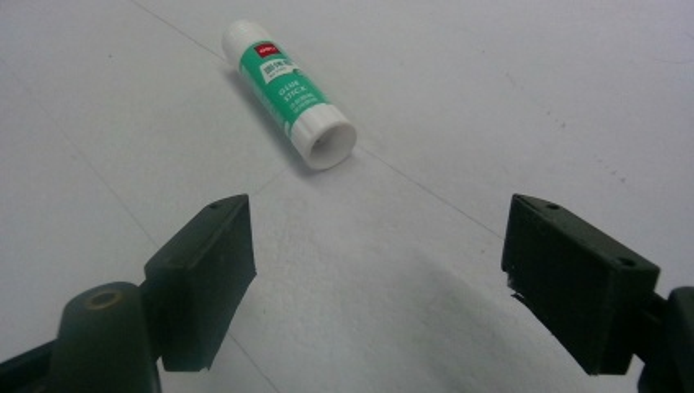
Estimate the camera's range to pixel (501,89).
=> It's 184 mm away.
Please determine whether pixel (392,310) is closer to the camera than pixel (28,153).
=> Yep.
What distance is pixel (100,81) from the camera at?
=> Depth: 211 mm.
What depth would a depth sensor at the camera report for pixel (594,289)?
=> Somewhere near 67 mm.
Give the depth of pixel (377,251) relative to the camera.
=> Roughly 140 mm.
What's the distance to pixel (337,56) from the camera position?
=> 208 mm, roughly.
